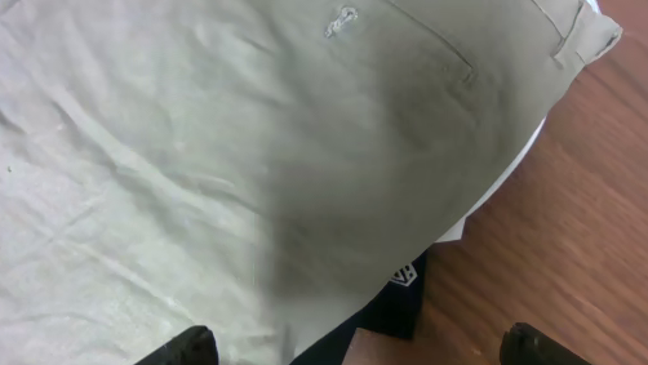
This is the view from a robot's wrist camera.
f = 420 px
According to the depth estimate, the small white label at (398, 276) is 21cm from the camera.
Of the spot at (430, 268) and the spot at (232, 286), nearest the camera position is the spot at (232, 286).
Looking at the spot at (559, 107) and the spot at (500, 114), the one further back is the spot at (559, 107).
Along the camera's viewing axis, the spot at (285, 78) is 20cm out.
